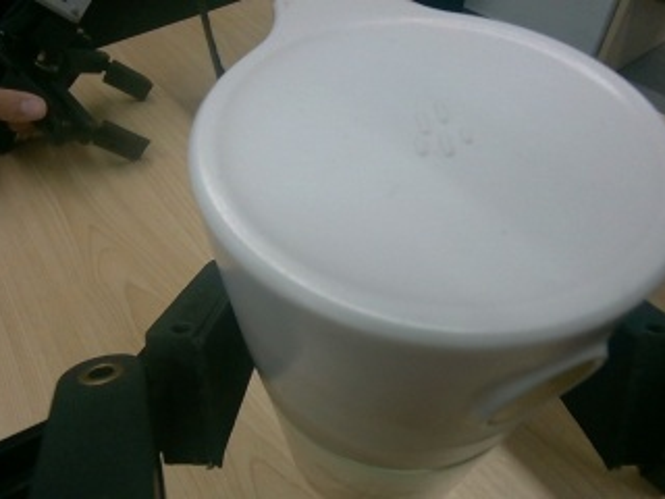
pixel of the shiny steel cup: Shiny steel cup not found
the white lid at (437,219) depth estimate (centimetres): 5.7
